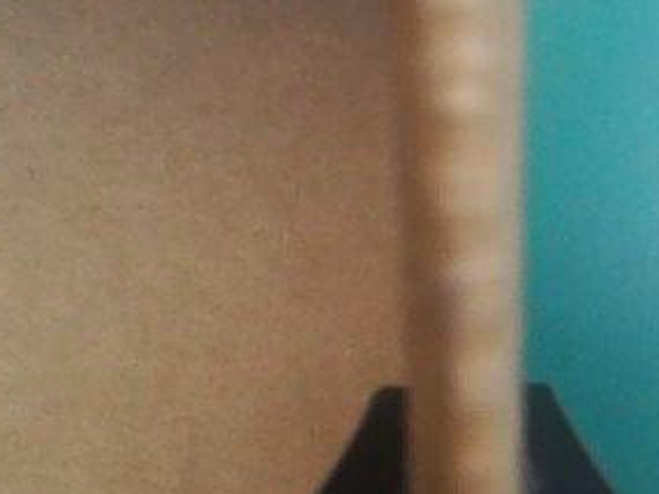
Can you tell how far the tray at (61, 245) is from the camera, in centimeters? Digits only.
18.7
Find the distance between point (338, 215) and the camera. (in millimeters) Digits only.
177
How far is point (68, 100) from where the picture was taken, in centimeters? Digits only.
18.3
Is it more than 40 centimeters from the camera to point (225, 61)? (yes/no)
No.
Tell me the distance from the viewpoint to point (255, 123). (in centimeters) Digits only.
17.8
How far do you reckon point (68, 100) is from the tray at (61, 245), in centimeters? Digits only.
2.3
